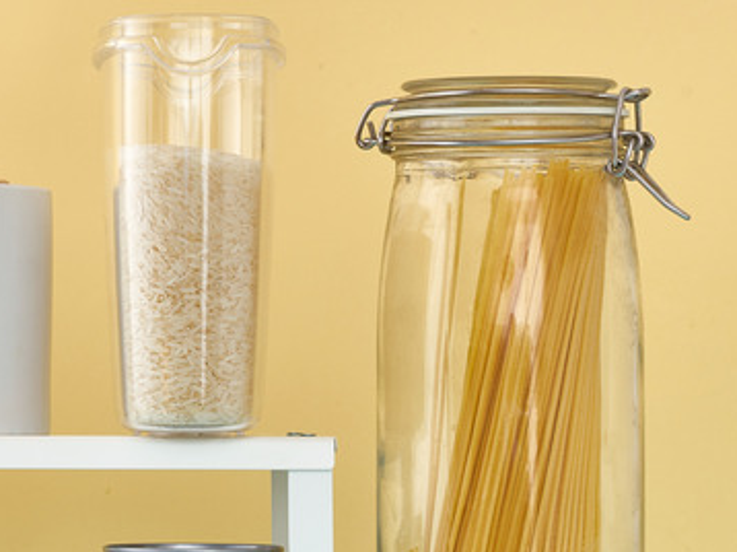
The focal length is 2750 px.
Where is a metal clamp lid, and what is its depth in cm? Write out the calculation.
Location: (602, 104)
Edge pixels: (367, 108), (651, 136)
Apparent size = √((651 − 367)² + (136 − 108)²) = 285 px
Actual size ≈ 11.4 cm
Distance = focal length × actual size ÷ apparent size = 2750 × 11.4 ÷ 285 = 110.0 cm
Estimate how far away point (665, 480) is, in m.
1.334
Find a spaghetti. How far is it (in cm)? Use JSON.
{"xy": [515, 513], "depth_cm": 107.7}
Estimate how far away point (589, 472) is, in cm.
108.2
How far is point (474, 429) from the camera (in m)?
1.085
